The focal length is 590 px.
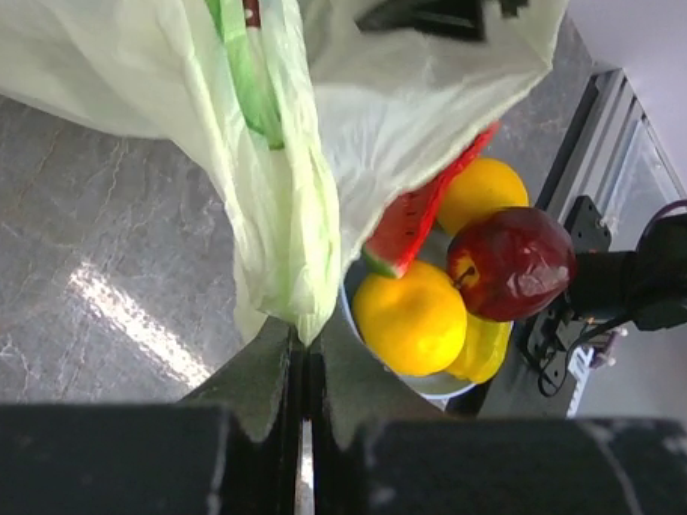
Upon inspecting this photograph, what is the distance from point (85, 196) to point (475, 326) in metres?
0.271

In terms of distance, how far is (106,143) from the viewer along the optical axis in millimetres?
305

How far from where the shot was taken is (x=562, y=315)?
1.876 ft

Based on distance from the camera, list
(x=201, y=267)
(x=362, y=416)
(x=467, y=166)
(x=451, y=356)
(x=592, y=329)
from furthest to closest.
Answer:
1. (x=592, y=329)
2. (x=467, y=166)
3. (x=451, y=356)
4. (x=201, y=267)
5. (x=362, y=416)

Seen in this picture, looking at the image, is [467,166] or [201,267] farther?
[467,166]

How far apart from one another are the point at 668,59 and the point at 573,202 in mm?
234

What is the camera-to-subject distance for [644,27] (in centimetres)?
67.4

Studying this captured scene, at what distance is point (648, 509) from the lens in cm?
3.2

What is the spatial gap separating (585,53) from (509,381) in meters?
0.395

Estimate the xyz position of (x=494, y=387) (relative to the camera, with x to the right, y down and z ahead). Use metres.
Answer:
(0.128, 0.110, 0.516)

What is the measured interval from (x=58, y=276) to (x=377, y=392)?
0.814 ft

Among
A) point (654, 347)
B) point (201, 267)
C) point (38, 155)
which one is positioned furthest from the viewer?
point (654, 347)

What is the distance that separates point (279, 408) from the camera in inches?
3.16

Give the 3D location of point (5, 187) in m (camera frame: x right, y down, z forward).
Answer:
(-0.162, -0.033, 0.272)

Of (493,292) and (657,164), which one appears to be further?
(657,164)

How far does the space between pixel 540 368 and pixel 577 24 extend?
413mm

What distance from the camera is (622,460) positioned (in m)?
0.033

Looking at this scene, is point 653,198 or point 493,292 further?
point 653,198

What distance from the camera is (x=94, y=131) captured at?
30.1cm

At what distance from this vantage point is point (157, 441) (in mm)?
33

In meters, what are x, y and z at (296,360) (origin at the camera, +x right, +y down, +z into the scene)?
(-0.008, 0.018, 0.102)

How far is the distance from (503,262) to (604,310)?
232mm

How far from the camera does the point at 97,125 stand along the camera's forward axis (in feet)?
0.976
